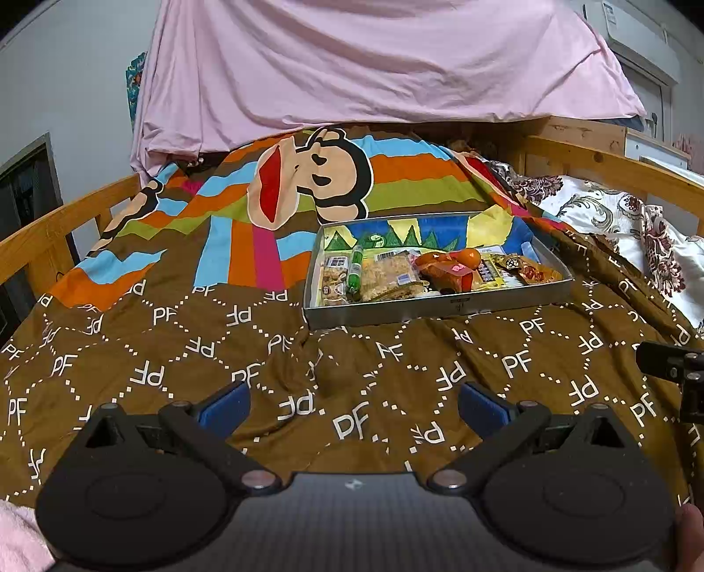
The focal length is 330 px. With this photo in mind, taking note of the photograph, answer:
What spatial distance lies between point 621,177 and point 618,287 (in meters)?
0.344

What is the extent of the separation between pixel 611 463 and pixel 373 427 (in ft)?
0.627

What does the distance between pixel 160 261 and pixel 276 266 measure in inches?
7.14

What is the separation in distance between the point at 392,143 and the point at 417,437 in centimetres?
71.4

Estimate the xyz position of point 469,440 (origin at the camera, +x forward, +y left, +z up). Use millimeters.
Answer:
(237, -93, -110)

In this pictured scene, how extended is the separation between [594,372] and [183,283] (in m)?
0.504

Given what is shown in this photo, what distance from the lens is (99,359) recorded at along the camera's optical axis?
0.784ft

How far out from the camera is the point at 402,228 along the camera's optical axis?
0.581 meters

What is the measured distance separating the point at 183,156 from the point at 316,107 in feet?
1.322

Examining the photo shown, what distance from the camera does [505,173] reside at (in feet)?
2.426

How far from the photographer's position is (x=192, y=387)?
26.3 cm

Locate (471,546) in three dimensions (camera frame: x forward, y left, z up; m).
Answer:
(0.040, -0.019, -0.040)

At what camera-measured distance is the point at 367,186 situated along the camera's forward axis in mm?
673

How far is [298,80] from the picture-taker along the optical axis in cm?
76.6

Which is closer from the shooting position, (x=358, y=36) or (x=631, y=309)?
(x=631, y=309)

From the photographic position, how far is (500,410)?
3.84 inches

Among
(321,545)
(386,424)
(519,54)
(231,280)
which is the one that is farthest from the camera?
(519,54)

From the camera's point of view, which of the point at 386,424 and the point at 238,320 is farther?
the point at 238,320

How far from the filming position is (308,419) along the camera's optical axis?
24.4 cm

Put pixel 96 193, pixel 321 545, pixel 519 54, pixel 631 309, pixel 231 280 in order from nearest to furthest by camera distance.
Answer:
1. pixel 321 545
2. pixel 631 309
3. pixel 231 280
4. pixel 96 193
5. pixel 519 54

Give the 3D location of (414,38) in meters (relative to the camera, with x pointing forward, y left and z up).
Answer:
(0.652, -0.161, 0.722)

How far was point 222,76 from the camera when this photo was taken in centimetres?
77.2

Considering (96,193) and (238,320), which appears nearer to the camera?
(238,320)
